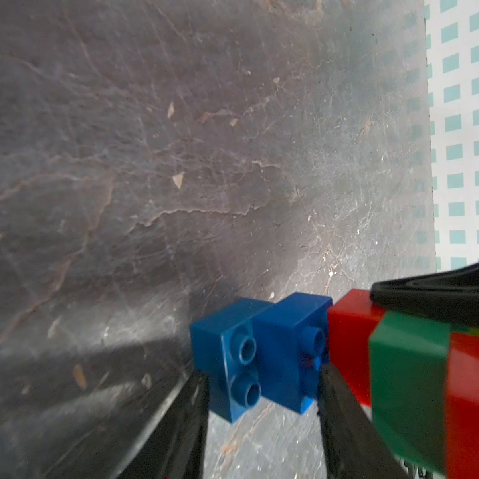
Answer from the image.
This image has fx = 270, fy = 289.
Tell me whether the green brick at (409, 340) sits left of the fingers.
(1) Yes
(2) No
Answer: (2)
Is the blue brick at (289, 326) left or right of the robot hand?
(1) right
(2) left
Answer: (1)
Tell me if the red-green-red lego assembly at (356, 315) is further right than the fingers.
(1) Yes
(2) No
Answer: (1)
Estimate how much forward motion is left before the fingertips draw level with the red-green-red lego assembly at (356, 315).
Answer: 1.1 cm
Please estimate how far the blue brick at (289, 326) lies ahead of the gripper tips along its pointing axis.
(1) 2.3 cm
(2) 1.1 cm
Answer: (2)
